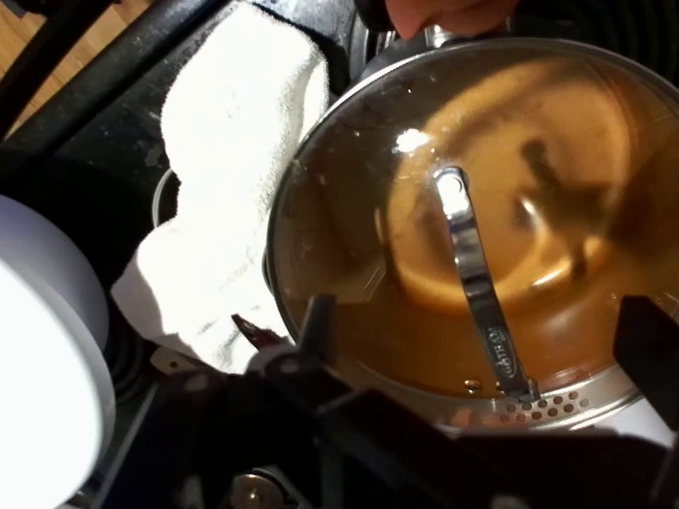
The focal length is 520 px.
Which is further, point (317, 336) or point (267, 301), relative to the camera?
point (267, 301)

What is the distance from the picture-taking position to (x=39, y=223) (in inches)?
15.51

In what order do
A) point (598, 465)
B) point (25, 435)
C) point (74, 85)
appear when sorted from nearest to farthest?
point (598, 465), point (25, 435), point (74, 85)

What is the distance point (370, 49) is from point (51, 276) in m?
0.249

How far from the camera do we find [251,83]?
32.9 centimetres

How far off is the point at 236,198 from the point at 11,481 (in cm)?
25.1

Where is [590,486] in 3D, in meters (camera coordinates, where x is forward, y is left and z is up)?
(0.080, -0.040, -0.037)

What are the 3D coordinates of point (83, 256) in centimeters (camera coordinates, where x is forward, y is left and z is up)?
(42.4, 20.0, -0.2)

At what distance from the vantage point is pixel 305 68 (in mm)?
321

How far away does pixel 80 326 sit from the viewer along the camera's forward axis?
32.6 centimetres

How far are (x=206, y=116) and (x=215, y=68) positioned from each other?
1.23 inches

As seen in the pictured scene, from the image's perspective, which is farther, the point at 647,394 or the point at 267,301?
the point at 267,301

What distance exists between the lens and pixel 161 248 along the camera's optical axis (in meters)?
0.366

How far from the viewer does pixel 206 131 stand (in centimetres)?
33.8

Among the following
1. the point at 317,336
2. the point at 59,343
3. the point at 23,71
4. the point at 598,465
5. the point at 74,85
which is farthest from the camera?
the point at 23,71

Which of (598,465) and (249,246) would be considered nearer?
(598,465)

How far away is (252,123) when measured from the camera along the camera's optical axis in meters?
0.329

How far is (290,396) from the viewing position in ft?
0.347

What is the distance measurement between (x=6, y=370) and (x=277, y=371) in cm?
29.0

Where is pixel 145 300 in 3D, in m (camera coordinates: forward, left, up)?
(0.378, 0.136, -0.033)

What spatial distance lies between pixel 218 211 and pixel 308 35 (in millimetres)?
131

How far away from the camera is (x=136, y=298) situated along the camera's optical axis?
378 mm

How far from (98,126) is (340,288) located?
0.820ft
